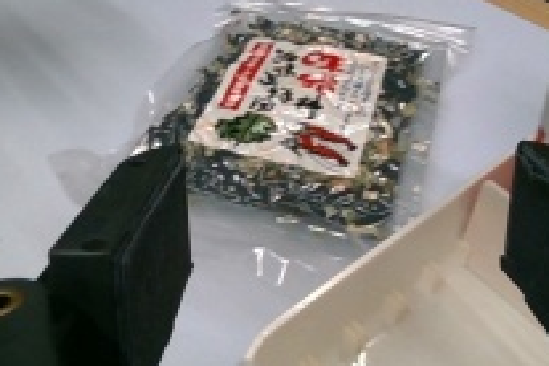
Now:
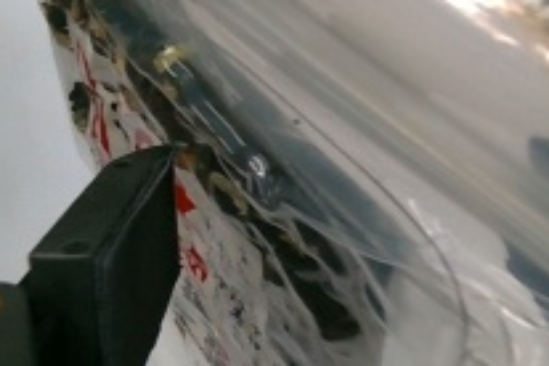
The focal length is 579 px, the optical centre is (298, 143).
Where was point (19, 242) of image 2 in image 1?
out of view
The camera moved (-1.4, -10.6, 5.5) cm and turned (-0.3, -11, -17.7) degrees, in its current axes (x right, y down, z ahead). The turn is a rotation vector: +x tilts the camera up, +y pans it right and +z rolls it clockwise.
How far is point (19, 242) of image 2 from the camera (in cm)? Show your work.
Match in image 1: out of view, so can't triangulate
Estimated depth ≈ 32.5 cm
